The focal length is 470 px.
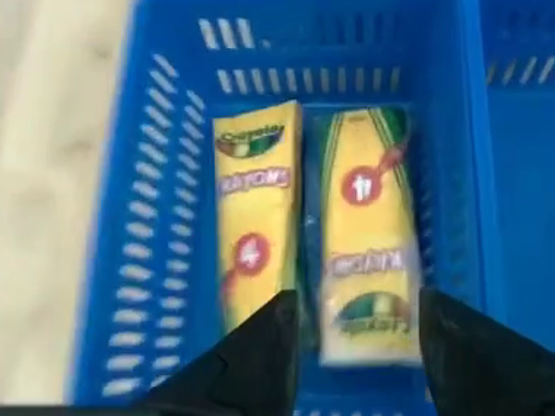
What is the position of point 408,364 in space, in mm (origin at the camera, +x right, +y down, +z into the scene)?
(42, 51, 149)

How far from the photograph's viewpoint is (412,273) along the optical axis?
15.5 centimetres

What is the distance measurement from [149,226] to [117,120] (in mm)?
35

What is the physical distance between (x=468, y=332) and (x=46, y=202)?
0.19 metres

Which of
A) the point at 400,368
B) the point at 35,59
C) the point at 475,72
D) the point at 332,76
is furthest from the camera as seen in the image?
the point at 35,59

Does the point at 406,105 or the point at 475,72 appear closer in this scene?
the point at 475,72

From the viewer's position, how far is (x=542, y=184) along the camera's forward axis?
0.18m

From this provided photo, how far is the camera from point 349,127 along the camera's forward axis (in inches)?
6.99

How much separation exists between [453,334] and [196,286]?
0.12 m

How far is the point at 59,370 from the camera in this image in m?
0.19

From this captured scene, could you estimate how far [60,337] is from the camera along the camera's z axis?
0.19m

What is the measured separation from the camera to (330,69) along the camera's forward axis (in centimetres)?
18.8

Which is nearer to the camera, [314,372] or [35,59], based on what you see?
[314,372]

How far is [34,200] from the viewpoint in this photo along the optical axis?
21.3 cm

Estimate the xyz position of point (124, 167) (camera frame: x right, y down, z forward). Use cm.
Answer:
(-4.6, -1.2, 14.8)

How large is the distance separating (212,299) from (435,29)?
12.9 centimetres

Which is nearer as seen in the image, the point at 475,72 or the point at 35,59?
the point at 475,72

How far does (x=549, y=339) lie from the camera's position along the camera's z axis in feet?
0.52

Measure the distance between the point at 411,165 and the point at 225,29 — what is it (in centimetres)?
8.6

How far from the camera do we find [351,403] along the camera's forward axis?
162 millimetres

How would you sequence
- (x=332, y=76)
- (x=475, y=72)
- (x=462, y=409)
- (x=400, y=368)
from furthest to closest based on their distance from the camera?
(x=332, y=76)
(x=400, y=368)
(x=475, y=72)
(x=462, y=409)

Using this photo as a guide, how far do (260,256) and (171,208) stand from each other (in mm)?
37

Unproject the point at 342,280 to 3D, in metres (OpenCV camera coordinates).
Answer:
(0.022, 0.025, 0.158)
